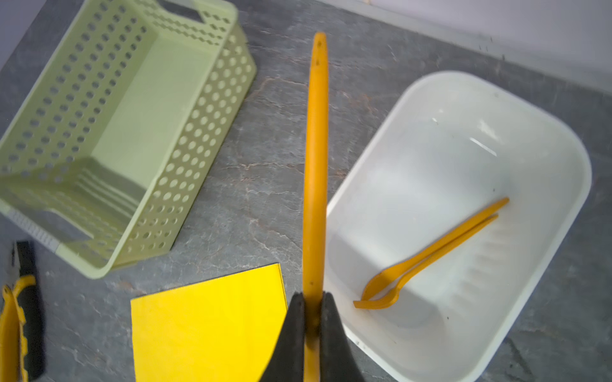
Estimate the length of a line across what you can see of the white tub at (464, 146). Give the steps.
Physical span ≈ 25.1 cm
Opposite edges: (366, 353), (520, 99)
Span in the image = sqrt((520 - 366)^2 + (353 - 99)^2) = 297 px
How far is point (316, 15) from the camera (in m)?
0.31
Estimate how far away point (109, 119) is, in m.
0.33
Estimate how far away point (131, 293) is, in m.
0.28
